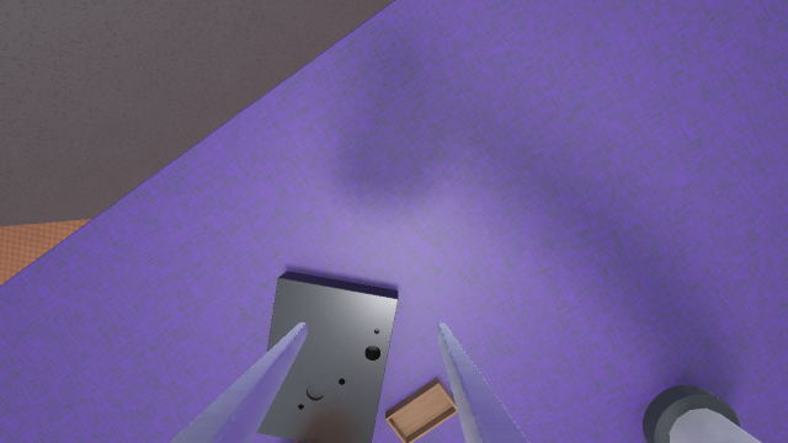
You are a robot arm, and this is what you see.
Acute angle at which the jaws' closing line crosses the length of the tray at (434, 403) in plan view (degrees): 36
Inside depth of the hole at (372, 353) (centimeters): 2
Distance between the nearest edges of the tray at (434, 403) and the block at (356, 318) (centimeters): 1
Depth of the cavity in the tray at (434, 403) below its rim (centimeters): 1
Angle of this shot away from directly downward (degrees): 5
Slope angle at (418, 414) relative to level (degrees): 0
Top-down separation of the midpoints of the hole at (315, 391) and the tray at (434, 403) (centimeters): 12
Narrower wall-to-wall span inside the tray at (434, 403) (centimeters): 3
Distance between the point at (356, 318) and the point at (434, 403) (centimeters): 14
